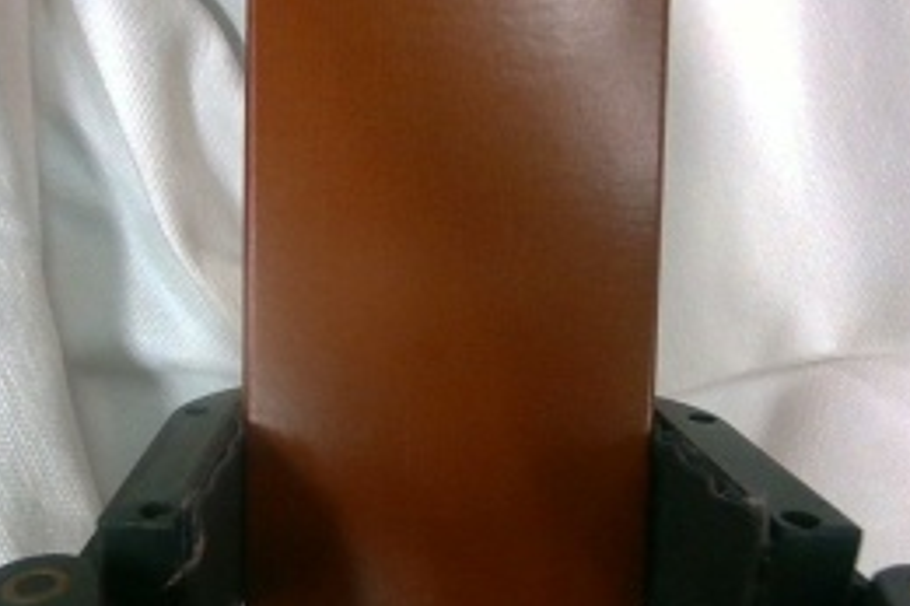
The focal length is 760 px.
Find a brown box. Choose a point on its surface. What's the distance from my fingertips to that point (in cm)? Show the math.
Where the fingertips would meet: at (423, 460), depth ≈ 11.2 cm
Brown box: at (453, 159), depth ≈ 9.0 cm
Ahead = object depth - fingertip depth = 9.0 - 11.2 = -2.2 cm
Right of the fingertips ≈ 0.2 cm
Down from the fingertips ≈ -3.7 cm
Distance = √(ahead² + right² + down²) = √((-2.2)² + 0.2² + (-3.7)²) = 4.3 cm
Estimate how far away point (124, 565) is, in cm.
7.3
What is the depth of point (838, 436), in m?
0.148
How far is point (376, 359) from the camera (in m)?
0.092
